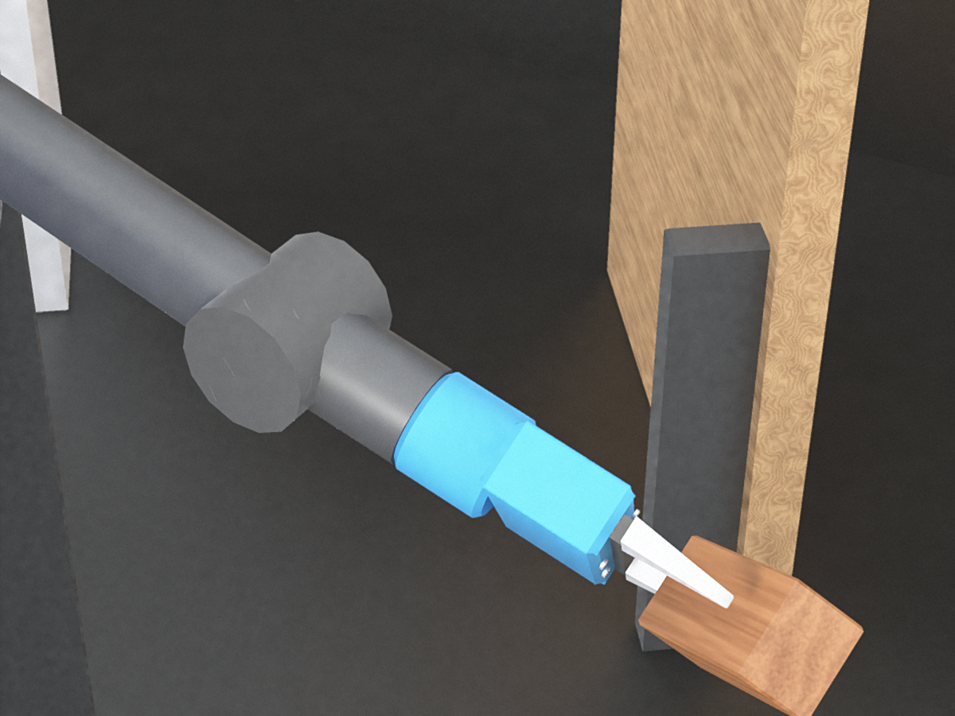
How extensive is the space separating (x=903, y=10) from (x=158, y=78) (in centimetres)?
120.5

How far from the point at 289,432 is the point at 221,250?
178.6cm

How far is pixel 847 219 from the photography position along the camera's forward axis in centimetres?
307.4

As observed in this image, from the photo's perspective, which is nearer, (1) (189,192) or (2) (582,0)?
(1) (189,192)

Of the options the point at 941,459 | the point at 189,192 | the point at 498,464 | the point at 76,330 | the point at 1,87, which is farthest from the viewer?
the point at 189,192

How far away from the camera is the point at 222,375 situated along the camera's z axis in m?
0.881

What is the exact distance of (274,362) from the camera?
85.7cm

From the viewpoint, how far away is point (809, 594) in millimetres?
814

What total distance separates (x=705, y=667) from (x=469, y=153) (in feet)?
7.839

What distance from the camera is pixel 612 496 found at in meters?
0.804

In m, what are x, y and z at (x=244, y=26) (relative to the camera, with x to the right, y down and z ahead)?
(-0.399, -0.569, 3.546)

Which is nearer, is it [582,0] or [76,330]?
[76,330]

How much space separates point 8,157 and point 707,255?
1192 millimetres

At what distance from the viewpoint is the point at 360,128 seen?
327.6 cm

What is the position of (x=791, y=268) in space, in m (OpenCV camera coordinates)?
(0.306, -0.087, 2.017)

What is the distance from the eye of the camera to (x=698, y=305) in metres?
2.060

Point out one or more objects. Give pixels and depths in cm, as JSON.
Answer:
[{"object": "block", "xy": [756, 629], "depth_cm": 81.2}]

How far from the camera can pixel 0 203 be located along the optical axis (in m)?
1.506
